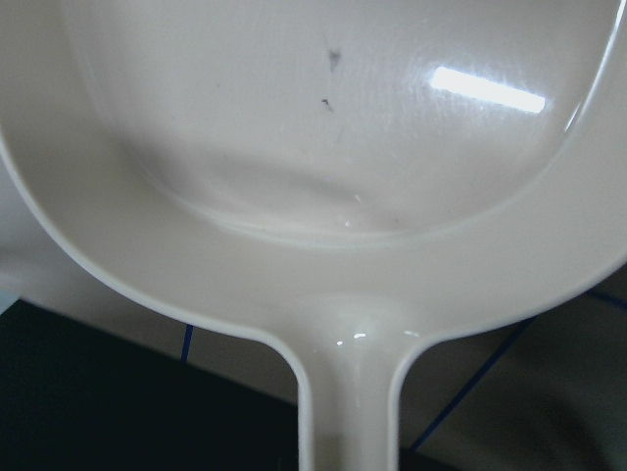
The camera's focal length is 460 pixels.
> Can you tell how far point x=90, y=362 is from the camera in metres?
0.610
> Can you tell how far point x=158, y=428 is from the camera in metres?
0.585
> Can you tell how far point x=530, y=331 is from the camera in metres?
0.497
